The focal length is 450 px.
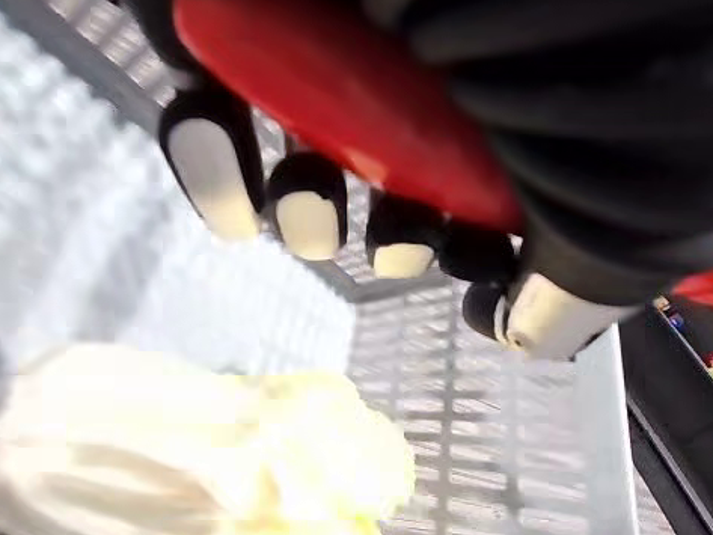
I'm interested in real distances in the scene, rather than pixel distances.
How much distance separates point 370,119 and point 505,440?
0.679ft

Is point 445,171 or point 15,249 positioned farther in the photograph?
point 15,249

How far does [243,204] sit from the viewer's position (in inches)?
4.36

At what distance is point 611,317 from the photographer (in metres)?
0.08

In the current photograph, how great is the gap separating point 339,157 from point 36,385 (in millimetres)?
150

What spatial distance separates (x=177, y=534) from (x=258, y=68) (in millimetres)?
164

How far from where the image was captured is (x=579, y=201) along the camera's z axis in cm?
6.1

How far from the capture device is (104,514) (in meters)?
0.15

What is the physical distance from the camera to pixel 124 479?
159mm

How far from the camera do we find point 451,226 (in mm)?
108

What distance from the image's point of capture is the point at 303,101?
7.9 cm

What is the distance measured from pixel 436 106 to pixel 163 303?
21.5 cm

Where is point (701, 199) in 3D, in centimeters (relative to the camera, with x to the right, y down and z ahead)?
(4.0, -0.8, 5.3)

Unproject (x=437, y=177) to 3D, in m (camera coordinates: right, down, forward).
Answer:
(0.015, -0.016, 0.083)

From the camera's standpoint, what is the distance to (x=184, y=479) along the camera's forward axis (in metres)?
0.16

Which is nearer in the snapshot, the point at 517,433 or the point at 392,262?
the point at 392,262

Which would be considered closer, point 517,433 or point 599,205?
point 599,205
